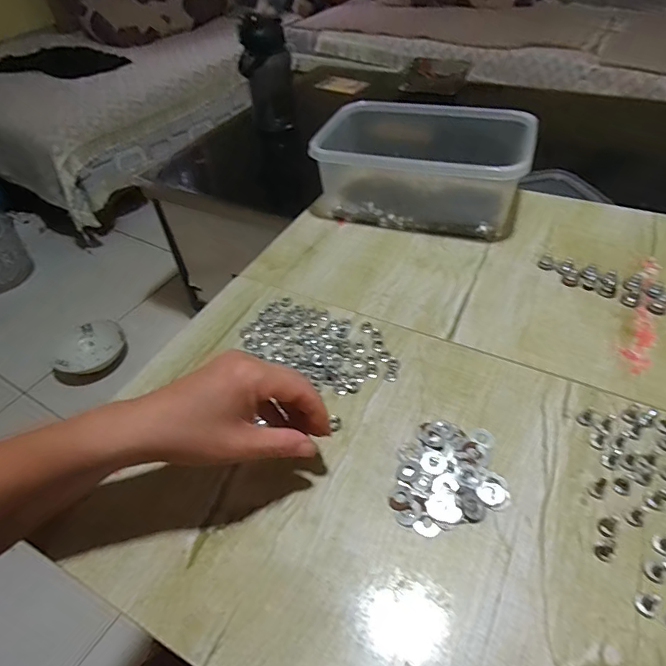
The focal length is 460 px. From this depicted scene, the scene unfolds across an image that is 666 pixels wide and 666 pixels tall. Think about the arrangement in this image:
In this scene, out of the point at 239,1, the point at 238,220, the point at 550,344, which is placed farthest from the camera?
the point at 239,1

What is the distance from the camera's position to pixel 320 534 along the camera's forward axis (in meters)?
0.31

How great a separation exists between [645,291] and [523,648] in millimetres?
342

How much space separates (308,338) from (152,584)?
9.00 inches

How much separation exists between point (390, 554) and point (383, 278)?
27.8 cm

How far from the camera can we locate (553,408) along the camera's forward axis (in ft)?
1.20

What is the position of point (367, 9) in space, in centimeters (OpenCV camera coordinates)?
(13.1, -122.7, 173.4)

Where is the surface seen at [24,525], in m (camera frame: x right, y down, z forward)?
(-0.191, 0.119, 0.283)

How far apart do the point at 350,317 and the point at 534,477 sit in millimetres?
214

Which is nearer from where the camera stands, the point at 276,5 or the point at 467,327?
the point at 467,327

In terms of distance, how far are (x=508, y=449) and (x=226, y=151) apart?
85.2cm

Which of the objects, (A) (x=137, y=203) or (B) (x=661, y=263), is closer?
(B) (x=661, y=263)

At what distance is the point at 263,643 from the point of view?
10.56 inches

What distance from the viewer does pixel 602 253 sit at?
0.49 m

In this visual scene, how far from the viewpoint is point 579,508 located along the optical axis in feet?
1.02

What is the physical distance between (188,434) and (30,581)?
2.207 ft

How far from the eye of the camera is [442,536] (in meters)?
0.30

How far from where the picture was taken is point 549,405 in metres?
0.37

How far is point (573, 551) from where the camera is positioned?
29.1 cm

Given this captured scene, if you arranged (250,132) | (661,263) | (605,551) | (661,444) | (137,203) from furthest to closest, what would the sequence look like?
(137,203) > (250,132) > (661,263) > (661,444) > (605,551)

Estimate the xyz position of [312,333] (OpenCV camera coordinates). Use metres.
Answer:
(-0.019, 0.000, 0.436)

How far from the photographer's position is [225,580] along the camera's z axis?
293mm

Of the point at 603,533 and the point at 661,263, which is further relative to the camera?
the point at 661,263
